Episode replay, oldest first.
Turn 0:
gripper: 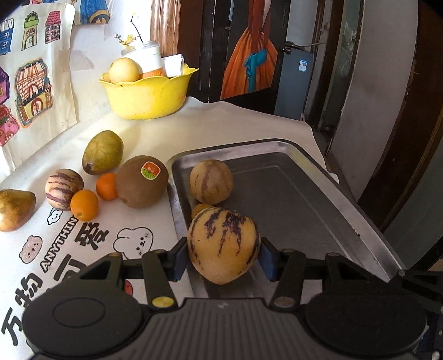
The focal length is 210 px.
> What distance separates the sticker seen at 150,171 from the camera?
Around 19.8 centimeters.
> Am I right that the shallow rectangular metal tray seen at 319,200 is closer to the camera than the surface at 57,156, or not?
Yes.
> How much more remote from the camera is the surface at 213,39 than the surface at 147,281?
Around 54.2 centimeters.
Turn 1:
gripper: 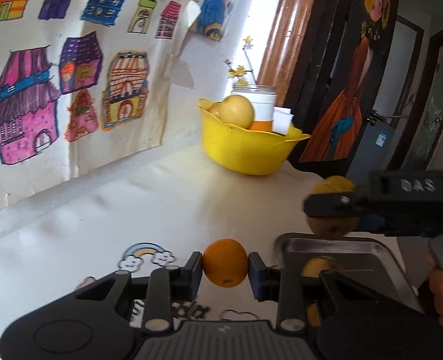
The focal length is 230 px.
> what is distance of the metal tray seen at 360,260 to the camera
Around 26.8 centimeters.
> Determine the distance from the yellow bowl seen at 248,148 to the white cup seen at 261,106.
Around 7.9 centimeters.
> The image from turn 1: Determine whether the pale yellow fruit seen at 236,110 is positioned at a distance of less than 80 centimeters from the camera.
Yes.
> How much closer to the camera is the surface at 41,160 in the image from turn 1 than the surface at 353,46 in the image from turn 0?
131.7 centimeters.
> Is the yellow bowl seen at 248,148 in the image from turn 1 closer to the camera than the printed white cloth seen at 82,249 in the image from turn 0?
No.
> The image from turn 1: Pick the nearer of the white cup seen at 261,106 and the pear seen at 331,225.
The pear.
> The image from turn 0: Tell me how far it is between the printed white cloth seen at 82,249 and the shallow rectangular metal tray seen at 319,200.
Around 27.3 centimeters.
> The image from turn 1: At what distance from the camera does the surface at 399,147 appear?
Around 173.5 centimeters.
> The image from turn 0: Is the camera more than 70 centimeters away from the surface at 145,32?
No.
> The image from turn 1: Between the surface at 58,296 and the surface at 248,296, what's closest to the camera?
The surface at 58,296.
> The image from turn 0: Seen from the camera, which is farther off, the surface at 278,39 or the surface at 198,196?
The surface at 278,39.
